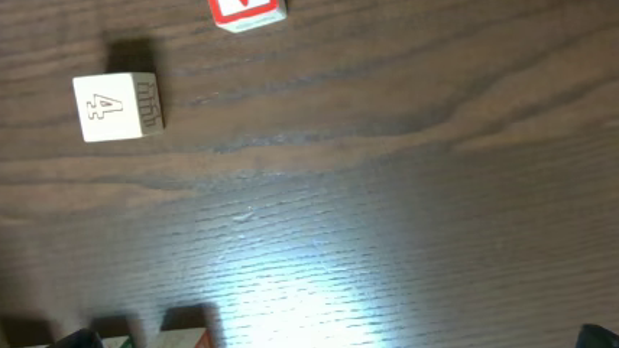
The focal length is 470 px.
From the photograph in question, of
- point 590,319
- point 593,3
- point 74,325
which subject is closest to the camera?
point 593,3

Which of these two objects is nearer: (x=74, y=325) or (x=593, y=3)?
(x=593, y=3)

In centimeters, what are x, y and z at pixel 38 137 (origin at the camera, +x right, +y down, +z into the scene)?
(-14.8, -2.0, 26.4)

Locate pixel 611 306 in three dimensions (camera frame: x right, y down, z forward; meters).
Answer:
(0.168, 0.074, 0.249)

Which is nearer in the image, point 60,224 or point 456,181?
point 456,181

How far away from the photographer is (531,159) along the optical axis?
240 mm

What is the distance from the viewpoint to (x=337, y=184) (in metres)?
0.25

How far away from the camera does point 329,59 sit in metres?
0.24

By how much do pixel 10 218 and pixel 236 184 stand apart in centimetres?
13.4

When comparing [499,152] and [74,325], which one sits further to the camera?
[74,325]

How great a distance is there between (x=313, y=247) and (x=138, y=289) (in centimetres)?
10.7

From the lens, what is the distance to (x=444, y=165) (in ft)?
0.80

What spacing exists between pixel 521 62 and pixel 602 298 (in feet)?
0.45

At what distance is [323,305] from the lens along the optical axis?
10.46 inches

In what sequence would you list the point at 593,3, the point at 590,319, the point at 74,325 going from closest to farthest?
the point at 593,3, the point at 590,319, the point at 74,325

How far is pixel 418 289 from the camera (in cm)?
25.8

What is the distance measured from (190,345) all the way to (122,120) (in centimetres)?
12.5

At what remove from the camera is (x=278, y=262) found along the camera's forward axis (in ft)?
0.86

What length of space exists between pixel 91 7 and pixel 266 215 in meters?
0.14

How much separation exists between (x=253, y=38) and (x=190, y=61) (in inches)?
1.39

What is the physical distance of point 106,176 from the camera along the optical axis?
0.26 metres

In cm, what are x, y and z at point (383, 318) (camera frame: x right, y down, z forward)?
(4.3, 8.3, 26.4)

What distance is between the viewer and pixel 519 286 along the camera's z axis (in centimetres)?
25.3
